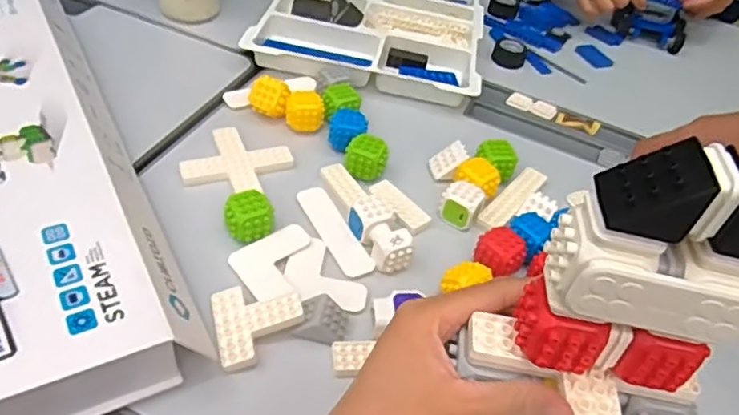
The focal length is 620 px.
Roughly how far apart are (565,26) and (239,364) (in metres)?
0.71

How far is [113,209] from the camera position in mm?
444

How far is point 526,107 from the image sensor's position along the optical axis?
73.4 centimetres

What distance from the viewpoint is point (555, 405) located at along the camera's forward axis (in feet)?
0.83

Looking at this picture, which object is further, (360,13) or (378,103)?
(360,13)

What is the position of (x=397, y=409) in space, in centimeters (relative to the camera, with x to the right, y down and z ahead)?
(1.2, 8.8, 27.1)

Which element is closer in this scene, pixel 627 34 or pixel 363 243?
pixel 363 243

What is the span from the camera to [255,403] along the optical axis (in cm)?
41.7

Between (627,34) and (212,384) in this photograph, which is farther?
(627,34)

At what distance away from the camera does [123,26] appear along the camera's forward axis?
76.2 cm

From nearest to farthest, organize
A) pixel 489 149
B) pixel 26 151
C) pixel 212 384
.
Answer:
pixel 212 384 < pixel 26 151 < pixel 489 149

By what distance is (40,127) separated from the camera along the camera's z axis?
502 mm

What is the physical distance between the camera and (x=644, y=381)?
0.867 ft

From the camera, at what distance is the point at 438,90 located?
0.69 m

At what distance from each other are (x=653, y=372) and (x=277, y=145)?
0.43m

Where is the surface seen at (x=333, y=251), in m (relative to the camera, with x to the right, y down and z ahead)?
(-0.031, 0.037, 0.524)

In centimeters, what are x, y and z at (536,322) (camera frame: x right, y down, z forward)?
(7.0, 4.8, 26.0)

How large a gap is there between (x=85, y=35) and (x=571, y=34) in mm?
645

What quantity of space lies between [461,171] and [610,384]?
33.1 cm

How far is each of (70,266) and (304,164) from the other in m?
0.24

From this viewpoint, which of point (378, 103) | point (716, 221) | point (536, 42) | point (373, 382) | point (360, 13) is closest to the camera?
point (716, 221)

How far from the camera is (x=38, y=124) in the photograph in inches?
19.94

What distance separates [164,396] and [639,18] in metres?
0.85
